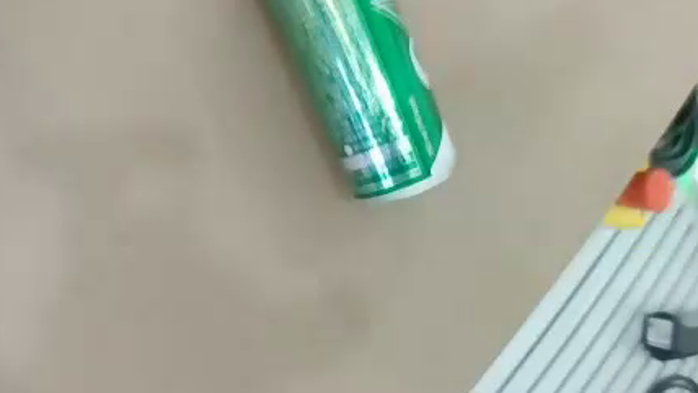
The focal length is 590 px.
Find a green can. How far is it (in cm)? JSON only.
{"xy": [353, 48], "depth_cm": 23.5}
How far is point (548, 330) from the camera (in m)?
0.547
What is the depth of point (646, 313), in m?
0.612
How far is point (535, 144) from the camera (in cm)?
34.0
